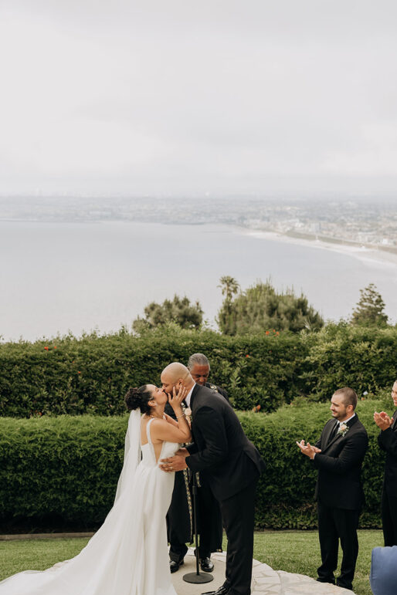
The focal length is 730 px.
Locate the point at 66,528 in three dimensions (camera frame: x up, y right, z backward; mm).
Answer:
(-3262, -1859, -10089)

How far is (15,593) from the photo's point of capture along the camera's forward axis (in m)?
6.52

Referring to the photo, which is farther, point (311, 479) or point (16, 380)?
point (16, 380)

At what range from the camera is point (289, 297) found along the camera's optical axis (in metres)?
29.7

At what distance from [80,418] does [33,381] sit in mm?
2842

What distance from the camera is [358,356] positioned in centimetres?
1370

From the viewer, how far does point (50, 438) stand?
9613mm

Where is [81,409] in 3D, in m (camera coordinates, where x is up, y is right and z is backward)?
(-2.00, -2.09, -12.84)

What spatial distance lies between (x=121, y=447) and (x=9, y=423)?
1710 millimetres

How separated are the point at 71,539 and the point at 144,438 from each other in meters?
3.62

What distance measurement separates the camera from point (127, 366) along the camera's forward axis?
13.1 m

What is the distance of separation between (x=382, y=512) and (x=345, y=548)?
0.70m

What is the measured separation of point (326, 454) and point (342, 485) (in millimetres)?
322

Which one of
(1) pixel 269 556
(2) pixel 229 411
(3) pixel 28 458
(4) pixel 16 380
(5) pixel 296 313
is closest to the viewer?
(2) pixel 229 411

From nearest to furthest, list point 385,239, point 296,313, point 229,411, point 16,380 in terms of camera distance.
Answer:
point 229,411, point 16,380, point 296,313, point 385,239

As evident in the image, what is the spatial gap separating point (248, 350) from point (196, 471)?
6.74 metres

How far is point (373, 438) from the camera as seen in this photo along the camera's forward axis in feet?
30.8

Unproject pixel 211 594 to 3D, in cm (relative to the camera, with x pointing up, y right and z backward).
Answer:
(-277, 12, -665)

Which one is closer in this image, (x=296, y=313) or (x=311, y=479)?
(x=311, y=479)

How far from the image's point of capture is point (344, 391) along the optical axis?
22.8 ft

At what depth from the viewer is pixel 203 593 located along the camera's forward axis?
676 cm

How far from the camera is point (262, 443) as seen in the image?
9.62 meters
